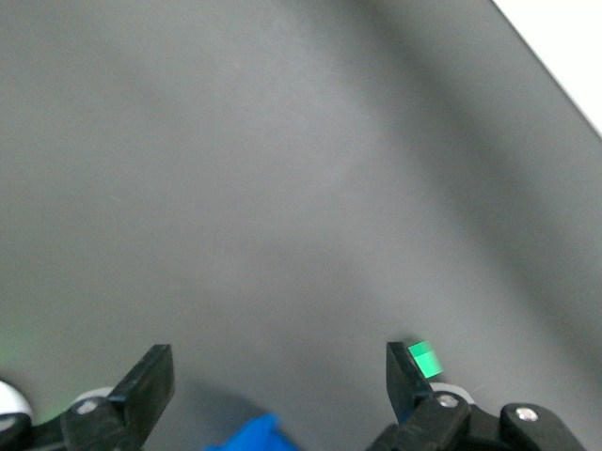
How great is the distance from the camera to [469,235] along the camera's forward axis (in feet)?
1.658

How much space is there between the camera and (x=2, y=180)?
55.5cm

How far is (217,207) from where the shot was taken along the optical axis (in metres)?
0.531

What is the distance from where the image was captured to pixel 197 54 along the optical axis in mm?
499

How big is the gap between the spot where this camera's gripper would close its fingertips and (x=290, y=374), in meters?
0.431

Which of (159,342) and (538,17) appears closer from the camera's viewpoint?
(538,17)

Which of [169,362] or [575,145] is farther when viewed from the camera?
[575,145]

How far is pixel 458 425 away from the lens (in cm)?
9.5

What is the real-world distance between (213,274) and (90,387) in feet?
0.972

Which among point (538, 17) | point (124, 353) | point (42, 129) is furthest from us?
point (124, 353)

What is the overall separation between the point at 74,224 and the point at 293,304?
0.358 meters

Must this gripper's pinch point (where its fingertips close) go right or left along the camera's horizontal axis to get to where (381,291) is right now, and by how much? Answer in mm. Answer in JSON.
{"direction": "right", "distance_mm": 123}

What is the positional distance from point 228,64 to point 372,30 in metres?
0.197

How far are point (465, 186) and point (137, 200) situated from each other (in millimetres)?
469

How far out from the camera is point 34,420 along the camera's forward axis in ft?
2.026

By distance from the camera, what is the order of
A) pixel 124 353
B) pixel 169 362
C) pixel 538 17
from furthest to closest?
pixel 124 353
pixel 538 17
pixel 169 362

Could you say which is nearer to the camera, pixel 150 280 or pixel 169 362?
pixel 169 362

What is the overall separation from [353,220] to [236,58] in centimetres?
27.4

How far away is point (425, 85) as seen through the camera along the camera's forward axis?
18.85 inches

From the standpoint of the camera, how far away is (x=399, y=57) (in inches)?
18.75

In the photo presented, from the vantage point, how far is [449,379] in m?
0.541

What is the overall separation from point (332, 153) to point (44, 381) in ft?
1.984

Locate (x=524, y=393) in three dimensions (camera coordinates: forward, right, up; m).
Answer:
(0.534, 0.326, -0.242)

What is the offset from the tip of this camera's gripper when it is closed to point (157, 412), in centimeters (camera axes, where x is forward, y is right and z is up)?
(-3.0, -4.4, -0.6)

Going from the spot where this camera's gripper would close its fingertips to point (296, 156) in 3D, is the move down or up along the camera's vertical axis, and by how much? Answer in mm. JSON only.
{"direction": "up", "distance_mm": 164}

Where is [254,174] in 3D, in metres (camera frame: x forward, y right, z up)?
(0.518, -0.070, 0.078)

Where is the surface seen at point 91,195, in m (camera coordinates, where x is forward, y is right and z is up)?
(0.546, -0.320, 0.051)
